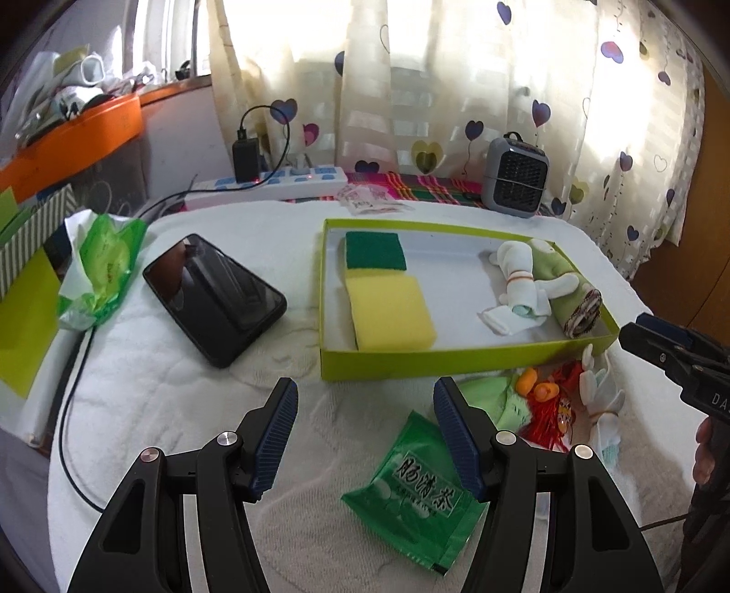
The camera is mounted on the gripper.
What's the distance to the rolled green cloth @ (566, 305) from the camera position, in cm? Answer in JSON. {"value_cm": 21.2}
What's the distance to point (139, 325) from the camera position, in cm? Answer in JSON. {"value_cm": 19.0}
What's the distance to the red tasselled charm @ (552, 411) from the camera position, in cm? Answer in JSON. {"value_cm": 15.4}
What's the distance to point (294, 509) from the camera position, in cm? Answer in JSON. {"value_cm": 12.1}
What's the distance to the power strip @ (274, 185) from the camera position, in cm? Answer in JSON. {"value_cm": 36.8}
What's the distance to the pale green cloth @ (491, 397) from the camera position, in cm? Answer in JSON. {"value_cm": 15.9}
